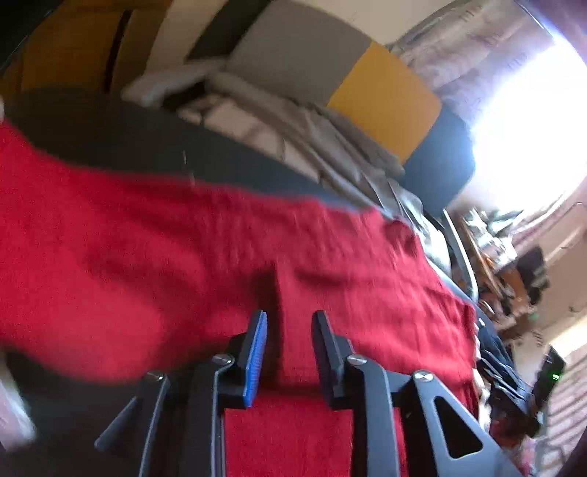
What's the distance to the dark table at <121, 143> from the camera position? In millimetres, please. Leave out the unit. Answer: 182
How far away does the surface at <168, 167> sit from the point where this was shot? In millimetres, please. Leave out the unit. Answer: 204
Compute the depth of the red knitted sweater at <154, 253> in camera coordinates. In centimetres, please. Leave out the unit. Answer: 15.1
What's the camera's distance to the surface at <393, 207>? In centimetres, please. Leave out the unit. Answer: 64.3
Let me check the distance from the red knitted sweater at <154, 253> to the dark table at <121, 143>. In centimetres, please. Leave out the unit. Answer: 16.0
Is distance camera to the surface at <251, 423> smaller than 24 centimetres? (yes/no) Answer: yes
